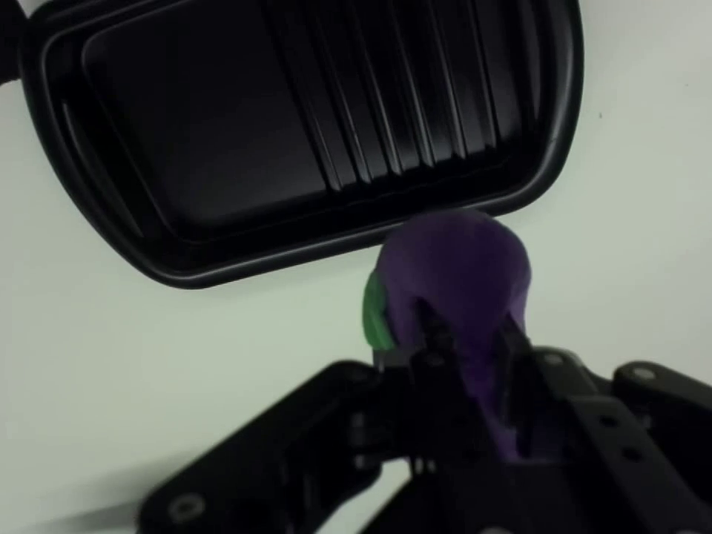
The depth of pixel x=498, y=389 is 147mm.
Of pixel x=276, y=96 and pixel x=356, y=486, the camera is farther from pixel x=276, y=96.
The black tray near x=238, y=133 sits 291mm from the camera.
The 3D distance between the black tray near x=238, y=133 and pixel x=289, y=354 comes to 149mm.
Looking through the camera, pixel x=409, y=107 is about 278mm away.
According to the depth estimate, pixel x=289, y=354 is 363mm from the camera.
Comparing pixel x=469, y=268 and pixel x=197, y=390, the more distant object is pixel x=197, y=390.
